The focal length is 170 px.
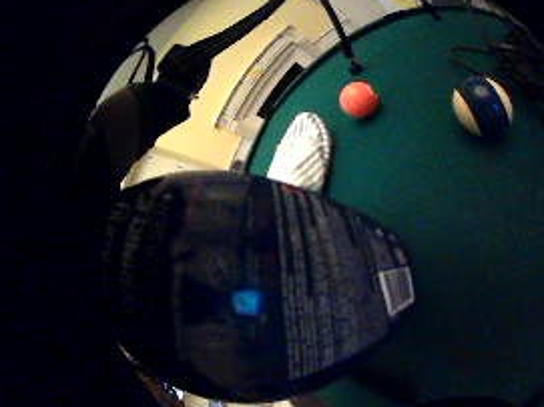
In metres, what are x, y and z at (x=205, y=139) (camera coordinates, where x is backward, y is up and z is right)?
(-2.866, 1.179, -1.307)

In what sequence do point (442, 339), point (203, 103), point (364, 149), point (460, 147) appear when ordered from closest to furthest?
1. point (442, 339)
2. point (460, 147)
3. point (364, 149)
4. point (203, 103)

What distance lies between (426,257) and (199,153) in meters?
3.410

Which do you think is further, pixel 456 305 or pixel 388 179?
pixel 388 179

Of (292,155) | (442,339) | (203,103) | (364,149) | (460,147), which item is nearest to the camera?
(442,339)

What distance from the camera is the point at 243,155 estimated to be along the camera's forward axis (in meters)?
3.103

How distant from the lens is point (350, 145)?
22.8cm

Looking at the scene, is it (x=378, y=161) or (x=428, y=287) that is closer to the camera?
(x=428, y=287)

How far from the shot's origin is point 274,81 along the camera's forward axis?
255.5cm

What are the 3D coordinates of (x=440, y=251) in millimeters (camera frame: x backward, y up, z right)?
(-73, -36, 124)

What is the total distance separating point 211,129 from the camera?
281.1 cm

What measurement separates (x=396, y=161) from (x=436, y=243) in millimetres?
102

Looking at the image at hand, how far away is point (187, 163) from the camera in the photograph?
117.67 inches

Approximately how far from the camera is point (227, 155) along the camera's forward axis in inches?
120.27

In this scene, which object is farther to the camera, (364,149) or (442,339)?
(364,149)

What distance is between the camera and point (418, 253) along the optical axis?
3.58 inches

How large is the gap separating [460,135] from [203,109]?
11.172 ft

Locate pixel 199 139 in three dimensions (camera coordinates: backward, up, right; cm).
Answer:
(-285.2, 118.5, -143.0)

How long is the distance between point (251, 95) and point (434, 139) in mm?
3227

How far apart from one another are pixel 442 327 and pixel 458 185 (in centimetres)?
12.0

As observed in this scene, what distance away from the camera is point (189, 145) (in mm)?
2870

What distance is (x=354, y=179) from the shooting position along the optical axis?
197 millimetres

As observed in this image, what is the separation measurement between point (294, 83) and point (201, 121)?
231.4 centimetres
